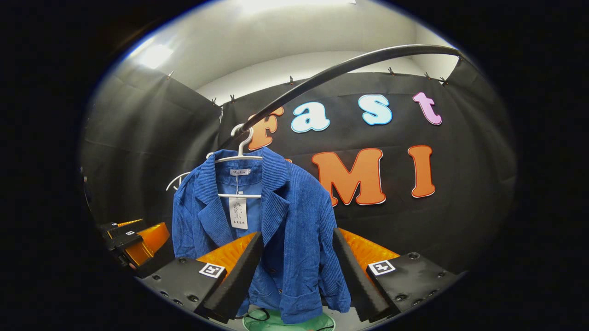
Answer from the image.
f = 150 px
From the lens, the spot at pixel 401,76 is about 68.5 cm away.
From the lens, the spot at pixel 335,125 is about 80.1 cm away.
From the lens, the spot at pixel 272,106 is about 25.6 cm away.
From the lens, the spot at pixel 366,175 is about 70.0 cm away.
